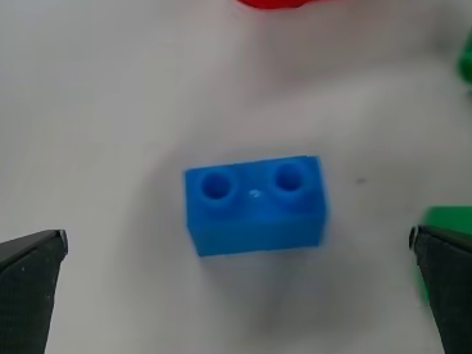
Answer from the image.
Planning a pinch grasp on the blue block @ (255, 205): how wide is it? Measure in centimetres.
3.0 centimetres

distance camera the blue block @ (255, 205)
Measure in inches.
4.4 inches

